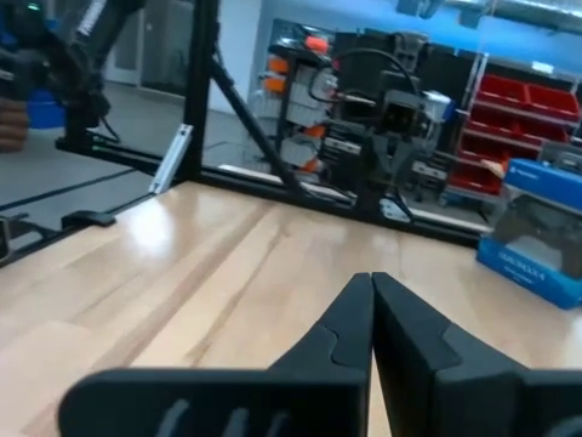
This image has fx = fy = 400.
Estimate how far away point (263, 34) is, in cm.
443.8
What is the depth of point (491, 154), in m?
3.471
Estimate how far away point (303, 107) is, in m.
2.459
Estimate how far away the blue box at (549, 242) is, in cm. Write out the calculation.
Actual size ≈ 17.9 cm
Edge pixels: (531, 291), (575, 175)
Size in pixels = √((575 − 531)² + (291 − 175)²) = 124 px
Distance from the camera = focal length × actual size ÷ size in pixels = 400 × 17.9 ÷ 124 = 57.7 cm
